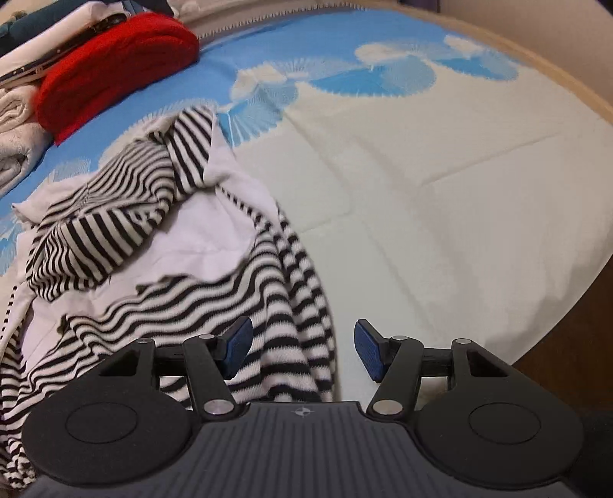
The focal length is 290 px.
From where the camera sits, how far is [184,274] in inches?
9.77

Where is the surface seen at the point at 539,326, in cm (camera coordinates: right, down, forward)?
(20.5, 6.1, 18.0)

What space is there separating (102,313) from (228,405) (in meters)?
0.261

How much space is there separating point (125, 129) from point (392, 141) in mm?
585

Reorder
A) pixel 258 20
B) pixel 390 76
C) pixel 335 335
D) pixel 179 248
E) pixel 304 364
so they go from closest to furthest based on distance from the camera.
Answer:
1. pixel 304 364
2. pixel 335 335
3. pixel 179 248
4. pixel 390 76
5. pixel 258 20

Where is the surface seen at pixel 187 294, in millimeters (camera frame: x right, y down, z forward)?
(-104, 33, 237)

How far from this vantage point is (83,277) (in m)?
0.257

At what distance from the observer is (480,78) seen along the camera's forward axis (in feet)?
1.423

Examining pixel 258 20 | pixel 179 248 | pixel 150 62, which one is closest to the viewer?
pixel 179 248

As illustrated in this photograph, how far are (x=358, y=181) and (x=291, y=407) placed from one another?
0.273m

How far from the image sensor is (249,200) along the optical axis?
0.287m

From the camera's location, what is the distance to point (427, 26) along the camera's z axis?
684 mm

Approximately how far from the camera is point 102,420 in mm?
43

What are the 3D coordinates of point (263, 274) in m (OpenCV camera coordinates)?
(-0.033, 0.014, 0.229)

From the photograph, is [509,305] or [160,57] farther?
[160,57]

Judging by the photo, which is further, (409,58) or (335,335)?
(409,58)

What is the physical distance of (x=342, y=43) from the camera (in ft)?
1.989

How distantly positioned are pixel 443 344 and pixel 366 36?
82.5cm

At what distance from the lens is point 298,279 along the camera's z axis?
23.3 cm

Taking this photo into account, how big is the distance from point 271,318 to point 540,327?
23.1 centimetres

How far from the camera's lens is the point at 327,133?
1.180ft

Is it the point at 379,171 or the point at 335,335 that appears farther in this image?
the point at 379,171

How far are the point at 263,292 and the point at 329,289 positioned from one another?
5.5 cm
